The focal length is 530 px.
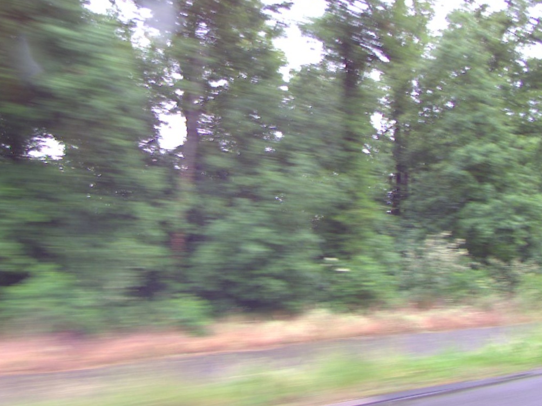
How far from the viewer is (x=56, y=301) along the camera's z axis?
931 centimetres

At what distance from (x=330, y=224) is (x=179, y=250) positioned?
16.5 ft

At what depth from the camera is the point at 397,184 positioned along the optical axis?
126 feet

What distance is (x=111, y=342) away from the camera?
9.16 m

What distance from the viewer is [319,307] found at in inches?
513

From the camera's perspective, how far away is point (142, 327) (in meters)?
11.8

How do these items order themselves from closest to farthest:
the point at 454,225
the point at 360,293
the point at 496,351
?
the point at 496,351, the point at 360,293, the point at 454,225

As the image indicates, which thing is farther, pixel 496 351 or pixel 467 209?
pixel 467 209

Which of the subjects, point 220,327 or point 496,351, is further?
point 220,327

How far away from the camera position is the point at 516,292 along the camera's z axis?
1776 centimetres

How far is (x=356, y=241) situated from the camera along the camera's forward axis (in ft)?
57.2

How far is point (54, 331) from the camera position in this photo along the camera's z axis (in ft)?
29.2

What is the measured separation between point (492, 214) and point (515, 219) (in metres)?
0.74

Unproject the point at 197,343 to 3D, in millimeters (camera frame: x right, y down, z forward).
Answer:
(-1399, 2595, 9937)

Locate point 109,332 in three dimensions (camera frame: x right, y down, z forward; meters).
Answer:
(-3.28, 2.54, 10.34)

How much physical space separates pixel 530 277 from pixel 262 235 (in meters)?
10.2

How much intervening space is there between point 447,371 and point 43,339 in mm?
6465

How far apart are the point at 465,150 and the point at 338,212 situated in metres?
7.55

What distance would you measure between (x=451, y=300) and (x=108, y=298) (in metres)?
12.1

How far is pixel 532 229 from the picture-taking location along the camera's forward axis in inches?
871

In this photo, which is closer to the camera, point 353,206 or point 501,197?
point 353,206

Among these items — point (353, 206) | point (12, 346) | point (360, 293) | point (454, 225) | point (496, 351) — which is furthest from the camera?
point (454, 225)

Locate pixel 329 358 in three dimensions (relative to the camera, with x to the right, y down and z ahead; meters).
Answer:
(0.78, 2.05, 7.35)
